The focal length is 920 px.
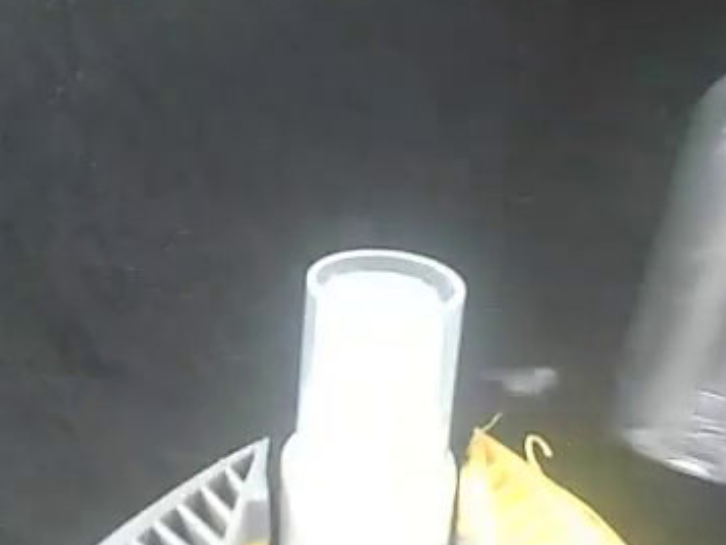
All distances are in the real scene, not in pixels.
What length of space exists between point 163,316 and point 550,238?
0.11m

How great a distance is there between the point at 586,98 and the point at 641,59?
0.02 metres

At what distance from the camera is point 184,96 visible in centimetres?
24.8

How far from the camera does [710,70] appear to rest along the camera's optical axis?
229 mm

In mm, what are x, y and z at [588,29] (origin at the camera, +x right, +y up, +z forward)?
(56, 59, 231)

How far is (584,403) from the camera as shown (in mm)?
247

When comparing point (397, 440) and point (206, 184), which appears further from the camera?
point (206, 184)

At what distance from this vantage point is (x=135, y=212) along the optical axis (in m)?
0.26

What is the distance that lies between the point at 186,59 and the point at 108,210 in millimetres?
46

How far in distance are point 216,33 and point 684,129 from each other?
121 millimetres

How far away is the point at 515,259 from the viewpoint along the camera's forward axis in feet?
0.80

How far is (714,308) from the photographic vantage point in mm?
230

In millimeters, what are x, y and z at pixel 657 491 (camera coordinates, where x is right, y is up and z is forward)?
(81, -60, 249)

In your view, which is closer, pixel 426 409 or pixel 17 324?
pixel 426 409

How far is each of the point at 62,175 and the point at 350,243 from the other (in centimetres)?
8.1

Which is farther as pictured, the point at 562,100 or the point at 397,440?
the point at 562,100

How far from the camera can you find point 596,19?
23.0 cm

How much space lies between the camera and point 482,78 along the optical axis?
237mm

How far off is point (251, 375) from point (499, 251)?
0.08m

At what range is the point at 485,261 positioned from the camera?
0.24 meters

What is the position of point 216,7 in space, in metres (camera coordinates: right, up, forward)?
(-0.037, 0.067, 0.243)
